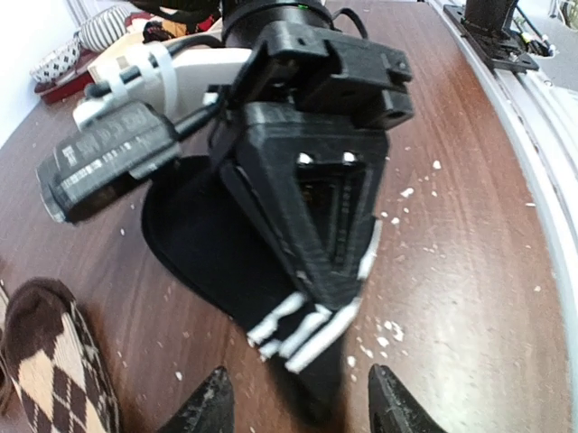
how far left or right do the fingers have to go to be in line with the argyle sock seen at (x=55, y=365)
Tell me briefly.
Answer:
It's 14.4 centimeters left.
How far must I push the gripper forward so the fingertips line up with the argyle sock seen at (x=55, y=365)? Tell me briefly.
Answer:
1.5 centimeters forward.
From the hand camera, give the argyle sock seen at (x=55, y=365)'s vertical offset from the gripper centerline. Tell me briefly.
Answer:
4.2 centimeters down in the tool frame.
